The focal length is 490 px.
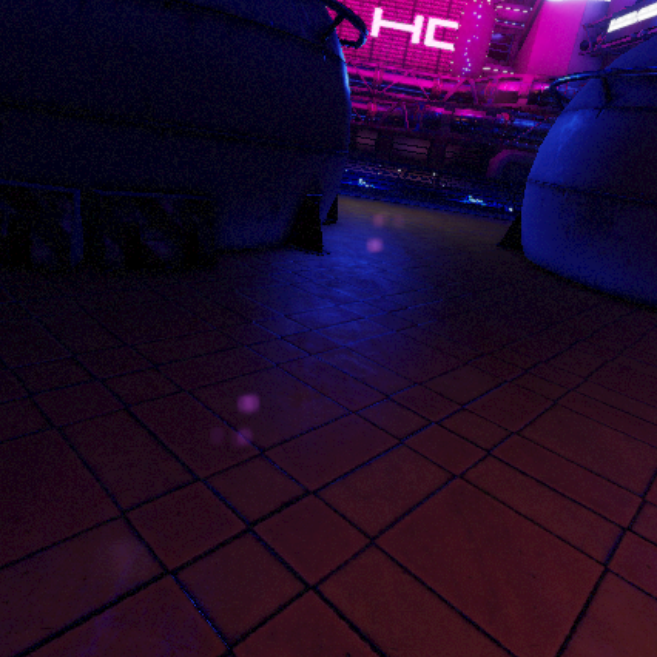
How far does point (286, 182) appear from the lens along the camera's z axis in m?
7.68

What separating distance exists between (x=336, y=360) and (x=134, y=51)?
470cm

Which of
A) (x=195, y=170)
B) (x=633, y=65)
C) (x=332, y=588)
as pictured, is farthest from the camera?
(x=633, y=65)

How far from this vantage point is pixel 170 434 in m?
3.10

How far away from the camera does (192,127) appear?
645 centimetres

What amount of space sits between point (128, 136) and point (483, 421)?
18.1 feet

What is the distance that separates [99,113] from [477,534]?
630 centimetres

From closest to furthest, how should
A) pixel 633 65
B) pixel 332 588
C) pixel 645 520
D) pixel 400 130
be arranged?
pixel 332 588 < pixel 645 520 < pixel 633 65 < pixel 400 130

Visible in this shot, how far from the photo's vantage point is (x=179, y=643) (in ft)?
6.26

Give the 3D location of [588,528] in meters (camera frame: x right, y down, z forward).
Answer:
(1.51, 1.15, 2.93)

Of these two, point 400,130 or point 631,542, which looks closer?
point 631,542

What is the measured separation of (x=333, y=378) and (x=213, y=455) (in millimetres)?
1455

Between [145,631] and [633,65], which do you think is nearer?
[145,631]

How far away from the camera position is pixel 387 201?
1900 cm

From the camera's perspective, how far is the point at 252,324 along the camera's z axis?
198 inches

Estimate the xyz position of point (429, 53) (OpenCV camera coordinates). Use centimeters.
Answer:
(845, -2315, 4077)

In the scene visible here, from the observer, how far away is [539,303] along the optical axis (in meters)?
7.76

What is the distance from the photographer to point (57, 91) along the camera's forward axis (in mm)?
5981

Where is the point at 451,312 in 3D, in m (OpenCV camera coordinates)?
(1.61, -0.23, 6.53)

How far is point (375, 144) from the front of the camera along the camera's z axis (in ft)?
148

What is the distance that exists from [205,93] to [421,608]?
6.35 metres

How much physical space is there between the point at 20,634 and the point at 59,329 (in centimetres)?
289

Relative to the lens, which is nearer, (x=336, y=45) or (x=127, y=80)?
(x=127, y=80)
